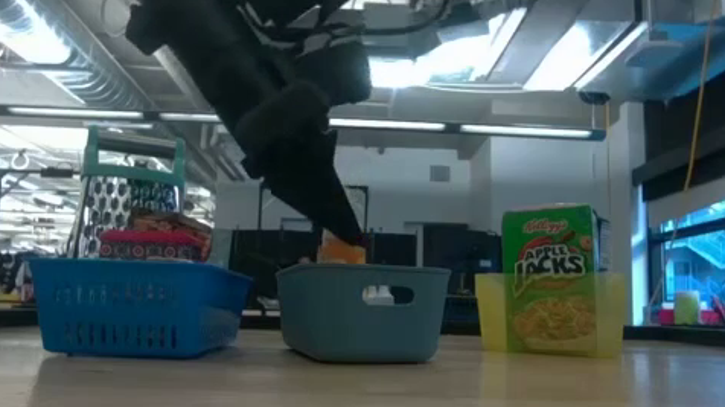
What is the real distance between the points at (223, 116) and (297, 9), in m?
0.093
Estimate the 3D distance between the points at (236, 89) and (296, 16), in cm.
7.6
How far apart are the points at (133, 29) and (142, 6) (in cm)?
1.9
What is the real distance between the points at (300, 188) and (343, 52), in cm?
9.9
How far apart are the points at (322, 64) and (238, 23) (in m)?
0.063
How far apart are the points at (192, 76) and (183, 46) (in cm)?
2.0
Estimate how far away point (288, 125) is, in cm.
27.4
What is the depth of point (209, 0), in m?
0.332
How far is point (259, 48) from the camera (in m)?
0.338
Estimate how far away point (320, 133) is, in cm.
32.1
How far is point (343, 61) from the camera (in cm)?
34.4
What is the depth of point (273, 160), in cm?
37.7
